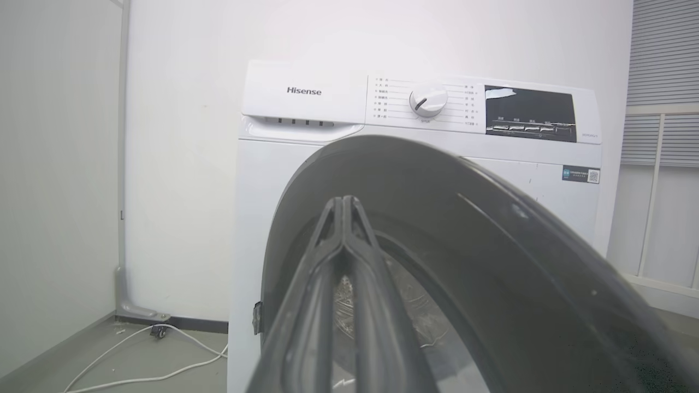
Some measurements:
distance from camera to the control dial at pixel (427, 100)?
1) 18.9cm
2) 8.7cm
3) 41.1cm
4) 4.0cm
3
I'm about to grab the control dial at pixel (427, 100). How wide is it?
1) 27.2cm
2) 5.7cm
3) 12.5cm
2
